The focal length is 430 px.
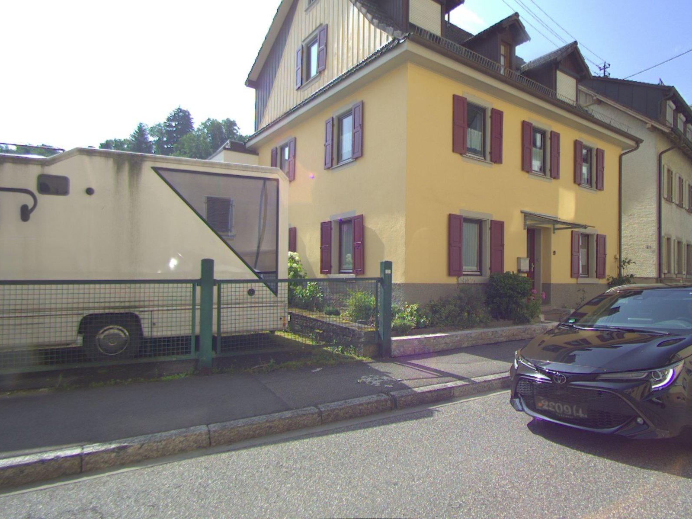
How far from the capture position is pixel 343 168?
35.6 feet

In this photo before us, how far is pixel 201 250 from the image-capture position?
7155mm

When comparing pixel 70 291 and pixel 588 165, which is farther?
pixel 588 165

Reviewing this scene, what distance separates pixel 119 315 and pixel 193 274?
121cm

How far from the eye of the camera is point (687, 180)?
66.9 ft

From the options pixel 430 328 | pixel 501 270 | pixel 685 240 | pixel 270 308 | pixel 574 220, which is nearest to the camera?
pixel 270 308

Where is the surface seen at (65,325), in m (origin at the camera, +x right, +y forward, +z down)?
(-4.10, 6.49, 0.93)

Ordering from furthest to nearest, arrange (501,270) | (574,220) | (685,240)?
(685,240)
(574,220)
(501,270)

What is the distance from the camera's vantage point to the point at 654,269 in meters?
16.0

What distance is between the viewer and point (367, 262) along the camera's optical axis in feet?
32.5

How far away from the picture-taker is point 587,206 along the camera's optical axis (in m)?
13.2

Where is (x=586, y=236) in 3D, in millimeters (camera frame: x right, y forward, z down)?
(7819, 13387, -716)

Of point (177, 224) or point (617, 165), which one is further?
point (617, 165)

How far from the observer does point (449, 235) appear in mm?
9571

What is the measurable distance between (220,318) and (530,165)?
29.2 feet

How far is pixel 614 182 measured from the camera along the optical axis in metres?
14.2

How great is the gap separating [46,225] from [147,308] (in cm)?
174

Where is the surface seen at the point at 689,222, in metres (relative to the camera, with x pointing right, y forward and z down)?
(17.51, 20.73, -1.83)

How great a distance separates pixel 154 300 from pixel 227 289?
1.12 metres

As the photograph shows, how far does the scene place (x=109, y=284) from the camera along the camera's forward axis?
6.63 metres

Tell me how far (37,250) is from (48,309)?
821 millimetres

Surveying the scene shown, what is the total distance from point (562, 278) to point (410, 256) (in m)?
6.09

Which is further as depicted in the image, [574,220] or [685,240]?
[685,240]
